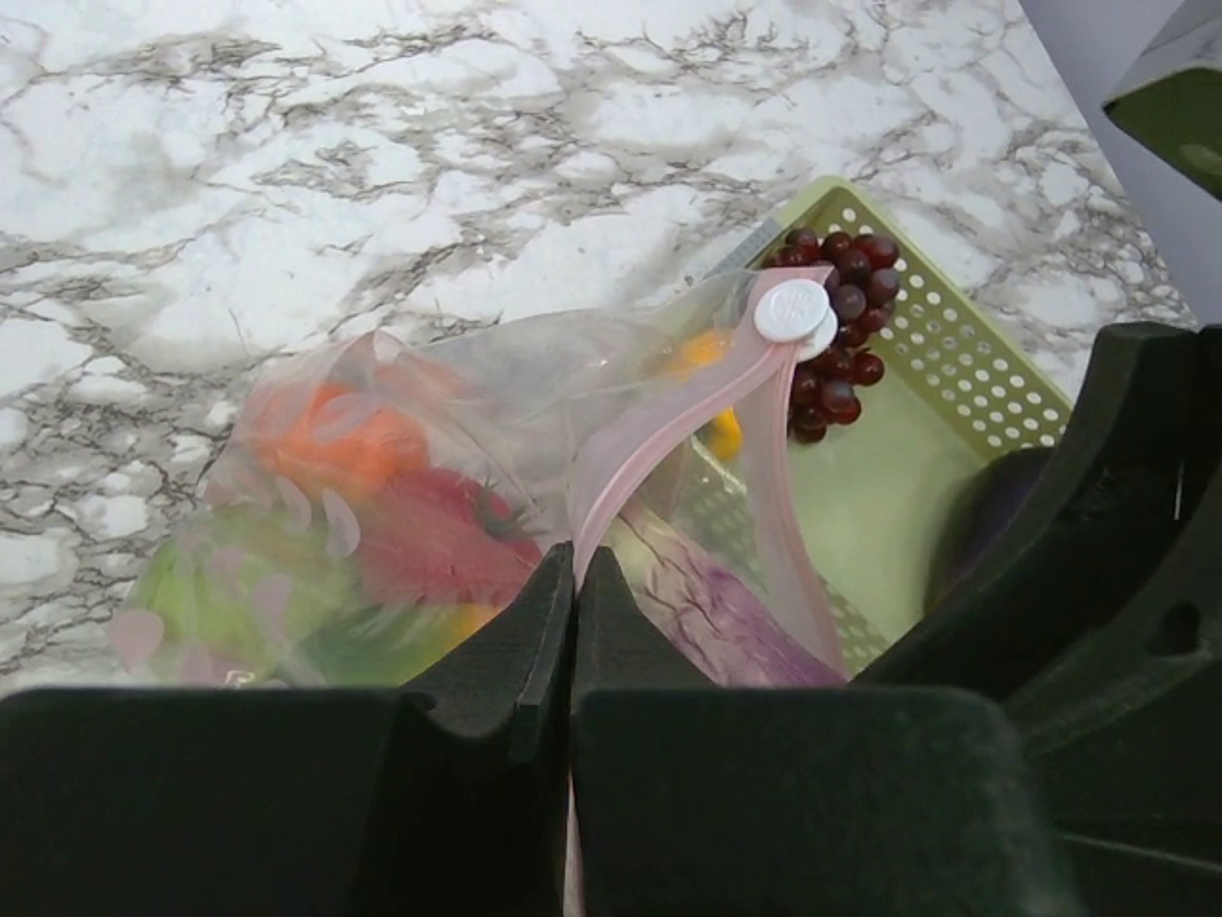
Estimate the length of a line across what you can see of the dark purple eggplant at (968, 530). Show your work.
True size ≈ 10.5 cm
Endpoints: (930, 579), (1034, 447)
Size in pixels = √((1034 − 930)² + (579 − 447)²) = 168 px
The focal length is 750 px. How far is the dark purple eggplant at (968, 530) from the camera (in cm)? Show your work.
Distance = focal length × true size ÷ size in pixels = 750 × 10.5 ÷ 168 = 46.9 cm
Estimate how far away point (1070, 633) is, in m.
0.15
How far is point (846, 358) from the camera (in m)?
0.45
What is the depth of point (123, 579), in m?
0.36
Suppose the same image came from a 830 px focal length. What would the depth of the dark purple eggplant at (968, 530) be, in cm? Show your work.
Distance = focal length × true size ÷ size in pixels = 830 × 10.5 ÷ 168 = 51.9 cm
